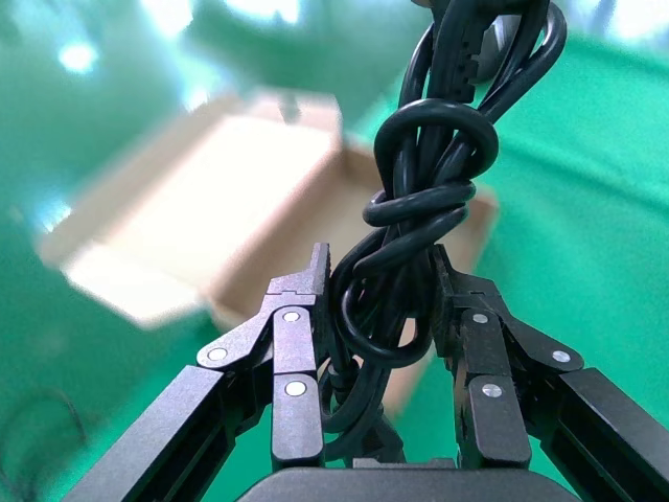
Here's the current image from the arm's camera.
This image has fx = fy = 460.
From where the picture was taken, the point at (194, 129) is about 21.3 in away.
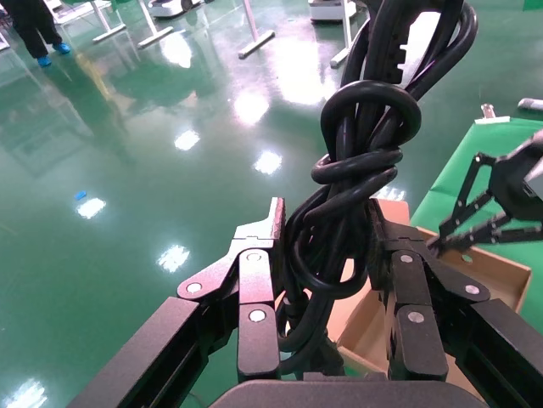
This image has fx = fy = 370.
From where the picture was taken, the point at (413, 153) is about 79.0 in away.
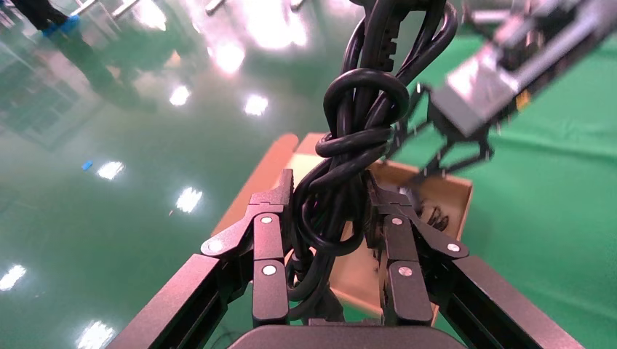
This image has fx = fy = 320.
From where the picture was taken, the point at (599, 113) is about 21.9 in away.
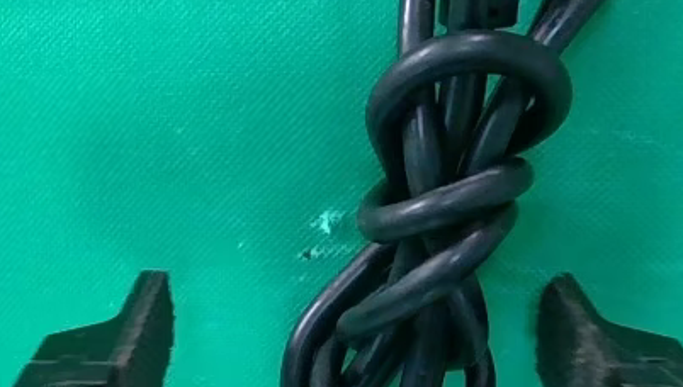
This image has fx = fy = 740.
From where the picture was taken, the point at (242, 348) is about 7.7 in away.
